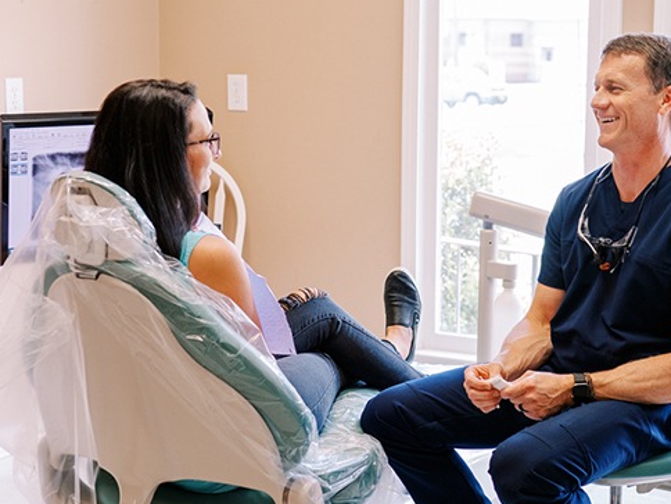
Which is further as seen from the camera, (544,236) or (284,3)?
(284,3)

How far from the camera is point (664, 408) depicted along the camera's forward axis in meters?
2.04

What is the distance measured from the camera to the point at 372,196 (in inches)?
142

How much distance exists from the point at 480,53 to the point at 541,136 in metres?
0.33

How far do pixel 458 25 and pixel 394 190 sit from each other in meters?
0.55

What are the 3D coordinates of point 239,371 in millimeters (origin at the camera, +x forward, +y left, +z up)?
(1739, 149, -184)

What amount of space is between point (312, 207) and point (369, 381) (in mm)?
1381

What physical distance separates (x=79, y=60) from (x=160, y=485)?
210 centimetres

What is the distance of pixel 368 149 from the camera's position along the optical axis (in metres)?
3.60

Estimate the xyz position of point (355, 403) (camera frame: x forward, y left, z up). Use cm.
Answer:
(231, -4, -31)

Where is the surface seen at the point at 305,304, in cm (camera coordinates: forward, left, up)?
(244, 6, -11)

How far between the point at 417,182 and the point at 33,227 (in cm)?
190

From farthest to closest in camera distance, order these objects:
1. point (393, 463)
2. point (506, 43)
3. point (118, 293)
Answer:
point (506, 43) → point (393, 463) → point (118, 293)

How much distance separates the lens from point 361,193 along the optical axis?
363 centimetres

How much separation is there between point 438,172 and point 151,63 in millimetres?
1118

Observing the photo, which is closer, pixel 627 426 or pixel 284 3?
pixel 627 426

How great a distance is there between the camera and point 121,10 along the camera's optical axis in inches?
149

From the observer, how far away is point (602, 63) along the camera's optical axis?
7.19 feet

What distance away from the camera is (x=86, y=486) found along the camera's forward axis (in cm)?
193

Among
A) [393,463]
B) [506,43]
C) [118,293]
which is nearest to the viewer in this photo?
[118,293]

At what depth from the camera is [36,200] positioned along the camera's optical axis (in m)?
2.92

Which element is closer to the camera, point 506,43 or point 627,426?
point 627,426

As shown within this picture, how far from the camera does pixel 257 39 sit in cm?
376
